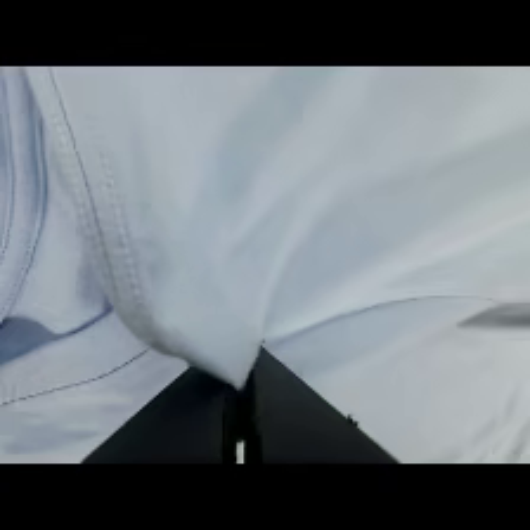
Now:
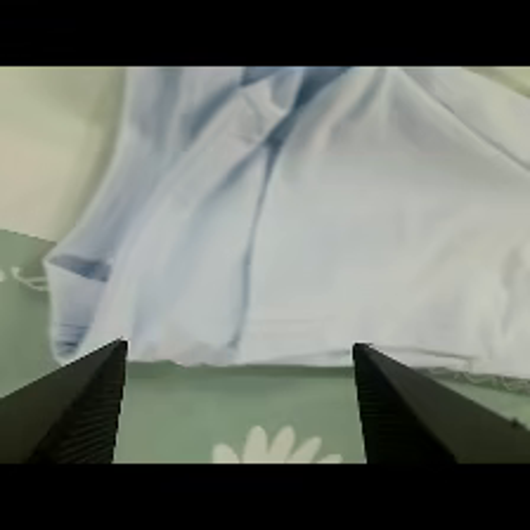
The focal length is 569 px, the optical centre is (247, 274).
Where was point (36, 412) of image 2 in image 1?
on the gripper
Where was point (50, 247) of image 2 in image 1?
out of view
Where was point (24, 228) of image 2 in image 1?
out of view
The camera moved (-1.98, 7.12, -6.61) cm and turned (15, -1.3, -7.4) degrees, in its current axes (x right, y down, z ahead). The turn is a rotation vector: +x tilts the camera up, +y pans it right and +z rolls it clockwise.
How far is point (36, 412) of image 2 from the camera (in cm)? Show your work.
Same point in image 1: it moves with the camera, so can't triangulate
Depth ≈ 8.1 cm
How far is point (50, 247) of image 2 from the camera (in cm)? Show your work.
Same point in image 1: out of view, so can't triangulate
Depth ≈ 26.1 cm
